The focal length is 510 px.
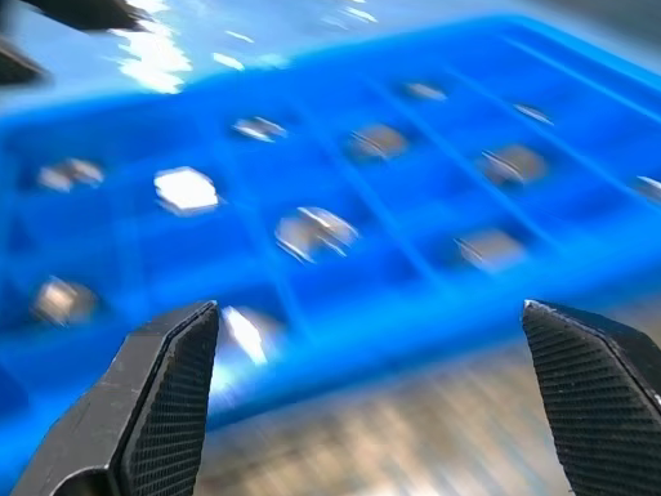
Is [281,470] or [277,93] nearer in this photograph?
[281,470]

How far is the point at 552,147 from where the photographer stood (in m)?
0.26

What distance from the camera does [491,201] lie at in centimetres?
22.5

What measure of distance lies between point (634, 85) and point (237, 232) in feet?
0.72

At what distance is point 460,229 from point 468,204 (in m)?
0.02

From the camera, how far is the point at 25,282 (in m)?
0.22

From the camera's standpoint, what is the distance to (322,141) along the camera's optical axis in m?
0.28

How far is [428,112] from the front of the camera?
31.4cm

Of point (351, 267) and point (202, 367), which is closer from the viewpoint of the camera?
point (202, 367)

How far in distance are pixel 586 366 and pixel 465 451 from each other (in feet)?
0.36

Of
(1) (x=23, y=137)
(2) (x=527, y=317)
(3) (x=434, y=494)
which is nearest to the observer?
(2) (x=527, y=317)

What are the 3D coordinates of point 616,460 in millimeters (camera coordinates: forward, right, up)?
(74, 42, -31)

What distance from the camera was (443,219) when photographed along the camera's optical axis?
233mm

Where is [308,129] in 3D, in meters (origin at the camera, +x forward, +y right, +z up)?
(0.291, -0.012, 0.067)

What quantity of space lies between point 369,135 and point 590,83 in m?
0.13

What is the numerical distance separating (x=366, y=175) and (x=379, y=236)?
0.06 metres

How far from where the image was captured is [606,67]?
0.28 metres

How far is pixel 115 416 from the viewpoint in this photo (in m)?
0.06

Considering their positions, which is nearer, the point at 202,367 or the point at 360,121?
the point at 202,367

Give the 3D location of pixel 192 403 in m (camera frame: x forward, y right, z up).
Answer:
(0.084, -0.023, -0.026)

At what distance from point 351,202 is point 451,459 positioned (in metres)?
0.12

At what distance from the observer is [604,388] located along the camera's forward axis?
7.7 centimetres

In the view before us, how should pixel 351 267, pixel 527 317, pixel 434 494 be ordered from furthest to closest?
1. pixel 351 267
2. pixel 434 494
3. pixel 527 317
